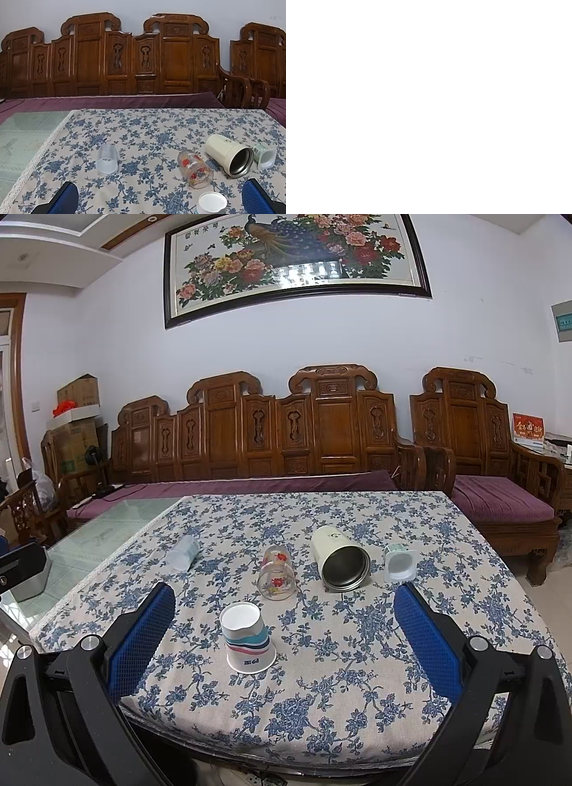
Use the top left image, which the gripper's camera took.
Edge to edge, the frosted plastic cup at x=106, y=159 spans 5.6 centimetres.
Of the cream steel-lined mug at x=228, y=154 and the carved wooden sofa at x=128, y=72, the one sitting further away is the carved wooden sofa.
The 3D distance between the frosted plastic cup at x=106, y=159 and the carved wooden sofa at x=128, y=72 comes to 117.5 centimetres.
